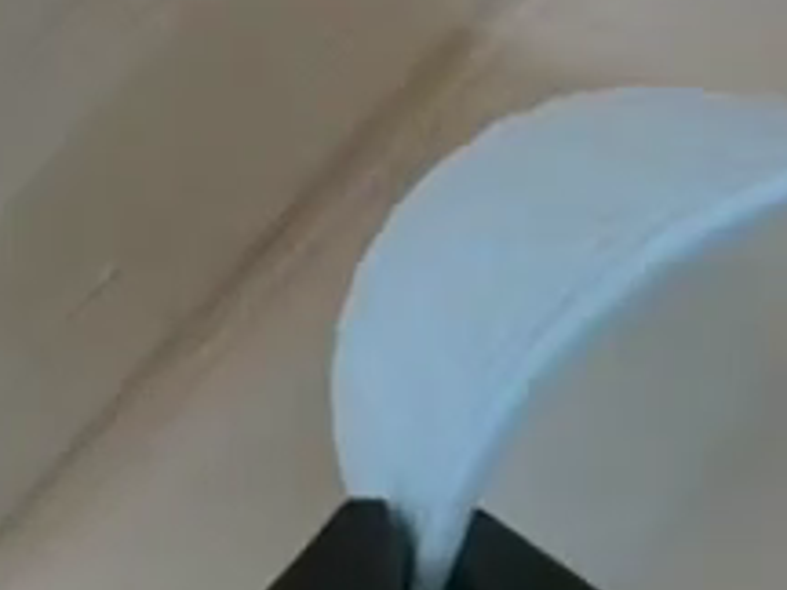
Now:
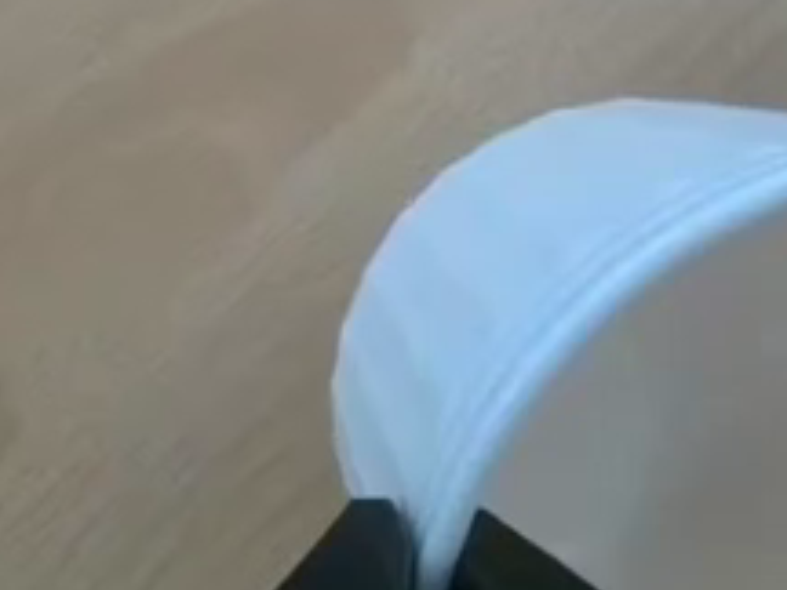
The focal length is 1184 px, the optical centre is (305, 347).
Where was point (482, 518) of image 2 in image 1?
on the gripper
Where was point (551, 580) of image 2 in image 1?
on the gripper
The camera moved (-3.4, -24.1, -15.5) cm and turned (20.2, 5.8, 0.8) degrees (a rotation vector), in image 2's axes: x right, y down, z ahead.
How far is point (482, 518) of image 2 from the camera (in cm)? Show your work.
Same point in image 1: it moves with the camera, so can't triangulate
Estimated depth ≈ 9.8 cm
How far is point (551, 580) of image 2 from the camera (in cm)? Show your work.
Same point in image 1: it moves with the camera, so can't triangulate
Estimated depth ≈ 8.6 cm
